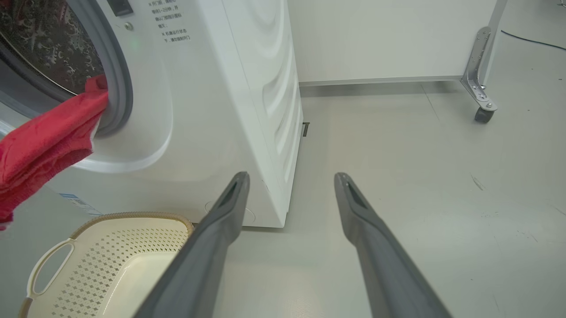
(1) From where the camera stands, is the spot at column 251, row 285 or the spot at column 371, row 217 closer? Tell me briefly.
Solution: the spot at column 371, row 217
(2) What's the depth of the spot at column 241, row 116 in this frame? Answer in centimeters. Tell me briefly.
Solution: About 27.1 cm.
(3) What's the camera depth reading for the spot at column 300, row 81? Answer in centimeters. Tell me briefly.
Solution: The depth is 82.3 cm.
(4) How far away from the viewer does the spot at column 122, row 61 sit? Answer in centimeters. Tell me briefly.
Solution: It's about 25.3 cm away.
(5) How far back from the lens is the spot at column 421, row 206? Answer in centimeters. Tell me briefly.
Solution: 48.1 cm.
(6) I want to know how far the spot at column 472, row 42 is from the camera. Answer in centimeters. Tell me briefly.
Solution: Looks like 62.5 cm.
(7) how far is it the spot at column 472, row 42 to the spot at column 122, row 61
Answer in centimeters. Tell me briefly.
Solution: approx 88.4 cm
